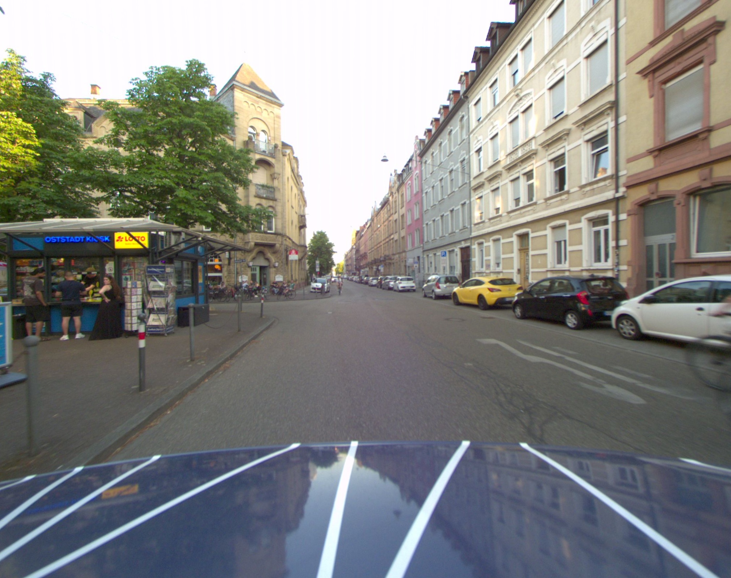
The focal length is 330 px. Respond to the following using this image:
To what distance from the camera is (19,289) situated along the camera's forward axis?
7.47 meters

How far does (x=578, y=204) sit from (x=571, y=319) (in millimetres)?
8066

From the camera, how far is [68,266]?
27.6 ft

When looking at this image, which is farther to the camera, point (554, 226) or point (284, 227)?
point (284, 227)

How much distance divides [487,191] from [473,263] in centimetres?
545

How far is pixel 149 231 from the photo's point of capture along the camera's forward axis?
754cm

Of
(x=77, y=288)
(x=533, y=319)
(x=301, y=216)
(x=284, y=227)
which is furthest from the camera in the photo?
(x=301, y=216)

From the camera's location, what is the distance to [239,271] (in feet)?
86.3

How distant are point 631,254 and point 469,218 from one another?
563 inches

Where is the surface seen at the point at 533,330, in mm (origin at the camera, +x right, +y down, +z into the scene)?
(4966, 1201, 10016)

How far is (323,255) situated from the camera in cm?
6760

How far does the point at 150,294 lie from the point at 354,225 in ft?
131

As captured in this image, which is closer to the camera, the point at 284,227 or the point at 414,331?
the point at 414,331

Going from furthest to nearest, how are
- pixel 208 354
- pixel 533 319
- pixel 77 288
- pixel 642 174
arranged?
pixel 642 174 > pixel 533 319 > pixel 77 288 > pixel 208 354

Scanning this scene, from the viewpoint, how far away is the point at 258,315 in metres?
13.7

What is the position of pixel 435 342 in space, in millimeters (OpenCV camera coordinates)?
(1686, 1297, 8151)

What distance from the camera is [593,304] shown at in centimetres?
875

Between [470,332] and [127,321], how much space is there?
9.00 meters

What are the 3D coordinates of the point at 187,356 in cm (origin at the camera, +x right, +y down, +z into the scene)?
(-373, 140, 681)

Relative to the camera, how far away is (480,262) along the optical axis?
24979 millimetres

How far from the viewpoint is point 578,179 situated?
14692 millimetres

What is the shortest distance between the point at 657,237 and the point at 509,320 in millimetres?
5668

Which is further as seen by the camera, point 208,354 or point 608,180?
point 608,180
